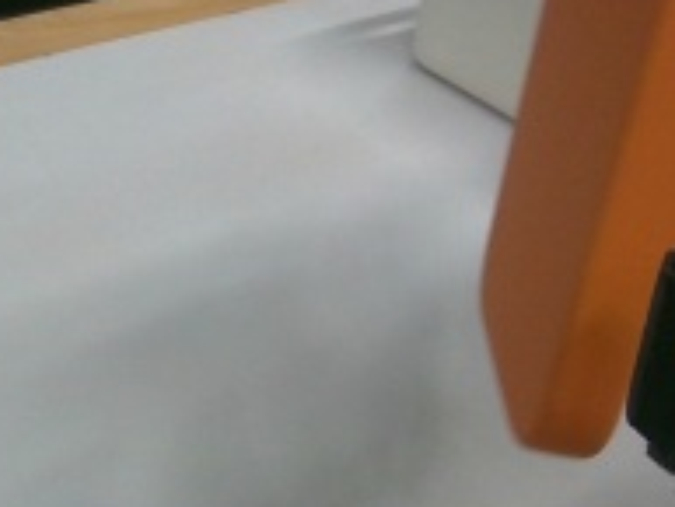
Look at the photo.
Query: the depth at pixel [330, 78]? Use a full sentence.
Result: Looking through the camera, pixel [330, 78] is about 41.7 cm away.
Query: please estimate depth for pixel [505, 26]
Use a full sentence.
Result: The depth of pixel [505, 26] is 38.0 cm.
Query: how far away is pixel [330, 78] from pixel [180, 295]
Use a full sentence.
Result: The vector from pixel [180, 295] to pixel [330, 78] has a length of 18.6 cm.
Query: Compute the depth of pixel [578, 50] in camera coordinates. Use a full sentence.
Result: In this image, the depth of pixel [578, 50] is roughly 15.3 cm.
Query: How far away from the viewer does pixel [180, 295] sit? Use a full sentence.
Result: Judging by eye, pixel [180, 295] is 27.6 cm from the camera.
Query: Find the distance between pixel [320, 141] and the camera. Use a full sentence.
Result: From the viewpoint of this photo, pixel [320, 141] is 36.8 cm away.
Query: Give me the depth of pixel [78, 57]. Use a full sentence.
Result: The camera is separated from pixel [78, 57] by 40.0 cm.
